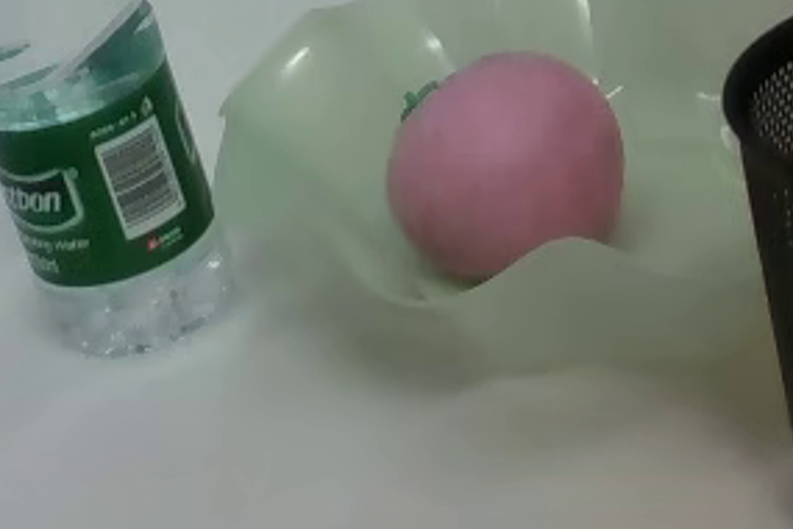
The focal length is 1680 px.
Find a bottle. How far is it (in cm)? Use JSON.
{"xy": [45, 20], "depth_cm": 45.9}
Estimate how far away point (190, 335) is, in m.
0.504
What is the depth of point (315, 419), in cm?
44.9
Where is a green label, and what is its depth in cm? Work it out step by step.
Pixel: (109, 193)
Edge pixels: (14, 218), (195, 154)
Size in pixels = √((195 - 14)² + (218 - 154)²) = 192 px
Physical size ≈ 5.6 cm
Distance from the camera = focal length × physical size / size in pixels = 1680 × 5.6 / 192 = 49.0 cm
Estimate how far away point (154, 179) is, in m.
0.479
